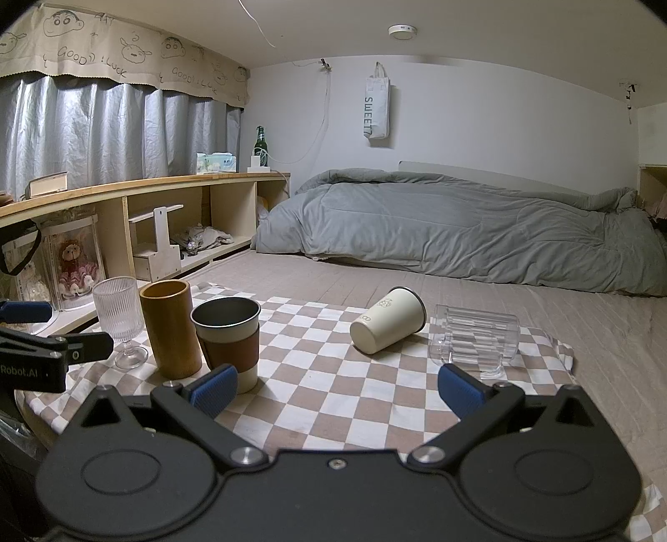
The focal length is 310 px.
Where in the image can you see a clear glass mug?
(475, 340)

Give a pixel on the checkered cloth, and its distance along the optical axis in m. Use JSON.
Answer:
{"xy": [317, 375], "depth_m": 0.401}

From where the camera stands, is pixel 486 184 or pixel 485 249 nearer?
pixel 485 249

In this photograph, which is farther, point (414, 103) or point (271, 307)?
point (414, 103)

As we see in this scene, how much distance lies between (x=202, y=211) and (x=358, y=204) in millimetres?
707

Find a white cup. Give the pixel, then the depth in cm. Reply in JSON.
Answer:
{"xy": [387, 319], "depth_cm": 44.6}

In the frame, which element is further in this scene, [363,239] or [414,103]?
[414,103]

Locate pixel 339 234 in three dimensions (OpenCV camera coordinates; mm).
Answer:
(-3, -206, 1134)

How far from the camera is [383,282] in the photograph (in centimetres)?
100.8

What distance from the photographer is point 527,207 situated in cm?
112.4

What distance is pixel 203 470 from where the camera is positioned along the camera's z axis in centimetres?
4.8

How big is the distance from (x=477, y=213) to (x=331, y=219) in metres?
0.584

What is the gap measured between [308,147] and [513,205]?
1025 millimetres

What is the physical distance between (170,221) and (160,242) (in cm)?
36.4

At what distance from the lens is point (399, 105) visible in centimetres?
128.9

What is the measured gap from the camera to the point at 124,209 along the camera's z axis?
621 mm

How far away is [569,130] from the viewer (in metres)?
1.086

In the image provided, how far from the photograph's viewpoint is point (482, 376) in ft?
1.283

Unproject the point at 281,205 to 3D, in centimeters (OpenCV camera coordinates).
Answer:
(-24.6, -34.8, 123.4)

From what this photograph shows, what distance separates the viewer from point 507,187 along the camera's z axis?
1.252 metres
